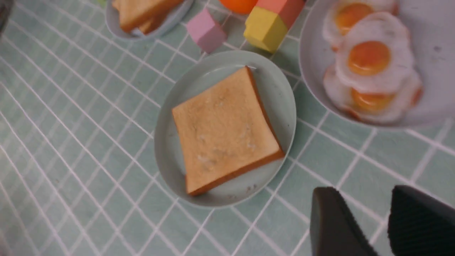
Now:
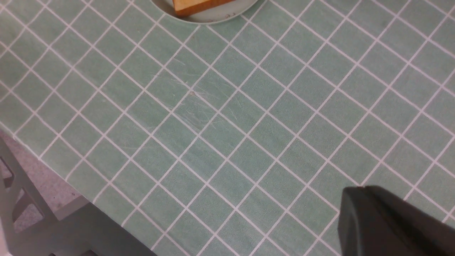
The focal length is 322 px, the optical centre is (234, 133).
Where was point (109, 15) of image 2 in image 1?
[132, 193]
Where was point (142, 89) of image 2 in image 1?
out of view
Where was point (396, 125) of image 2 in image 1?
out of view
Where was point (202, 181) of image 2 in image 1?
out of view
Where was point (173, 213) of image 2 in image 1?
out of view
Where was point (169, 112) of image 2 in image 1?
out of view
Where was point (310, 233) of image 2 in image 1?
out of view
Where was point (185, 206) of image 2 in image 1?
out of view
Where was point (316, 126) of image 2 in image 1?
out of view
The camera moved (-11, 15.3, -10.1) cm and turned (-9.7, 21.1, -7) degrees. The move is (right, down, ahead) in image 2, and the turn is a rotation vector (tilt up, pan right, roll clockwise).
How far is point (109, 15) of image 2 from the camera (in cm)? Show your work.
Match in image 1: (132, 193)
Lens distortion: small
Corrected for the turn = (132, 193) rotated by (9.7, -21.1, 7) degrees = (-26, 121)
Shift in x = -26 - 109 = -135 px
Pixels from centre = -26 - 234 = -260 px
Depth = (focal length * move right - pixels from centre * move ahead) / shift = (322 * (-11) - (-260) * (-10.1)) / (-135) = (-3542 - 2626) / (-135) = -6168 / (-135) = 45.7 cm
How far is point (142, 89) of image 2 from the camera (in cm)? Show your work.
Match in image 1: out of view, so can't triangulate
Depth by eye: about 43.5 cm
